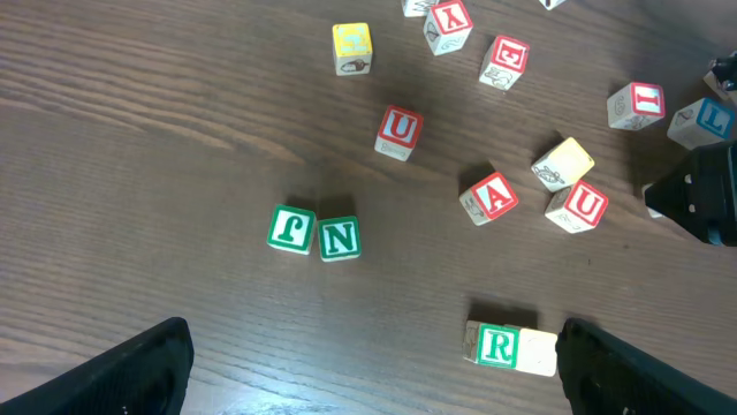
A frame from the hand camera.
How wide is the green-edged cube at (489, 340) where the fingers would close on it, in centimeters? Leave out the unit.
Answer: 3.8
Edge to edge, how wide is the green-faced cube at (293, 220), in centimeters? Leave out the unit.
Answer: 3.1
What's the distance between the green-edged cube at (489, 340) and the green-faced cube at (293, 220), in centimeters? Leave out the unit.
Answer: 16.7
